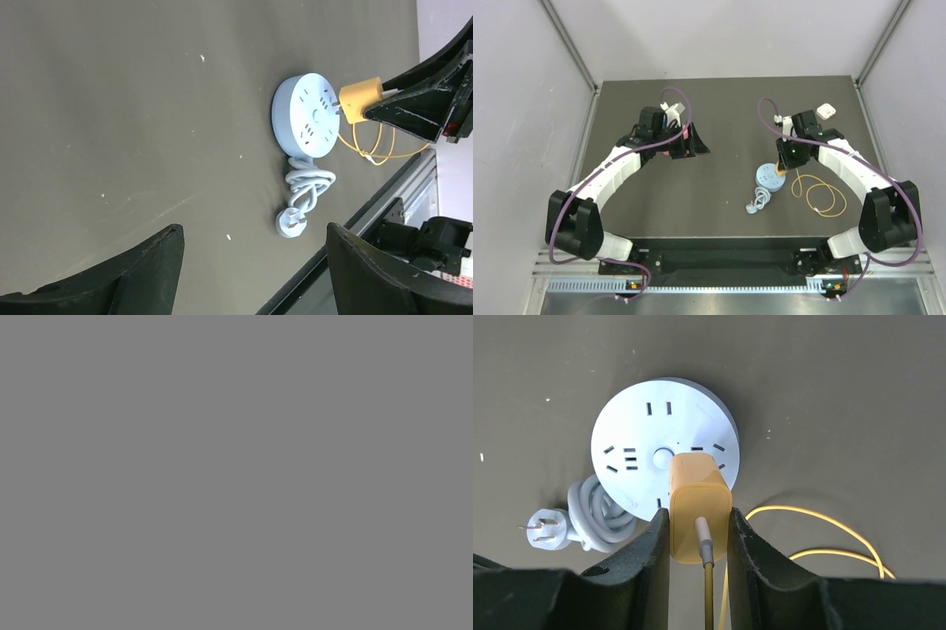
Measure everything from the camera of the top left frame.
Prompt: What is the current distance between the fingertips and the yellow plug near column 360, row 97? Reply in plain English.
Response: I'd put it at 0.254 m.

